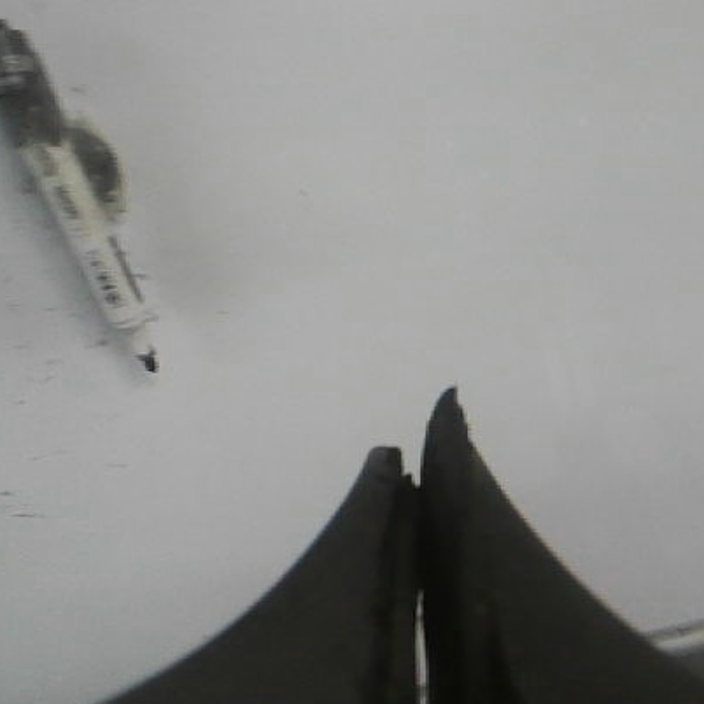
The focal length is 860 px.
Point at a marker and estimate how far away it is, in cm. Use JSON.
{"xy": [69, 158], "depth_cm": 30.7}
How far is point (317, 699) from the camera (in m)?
0.061
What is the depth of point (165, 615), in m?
0.405
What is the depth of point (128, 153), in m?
0.332
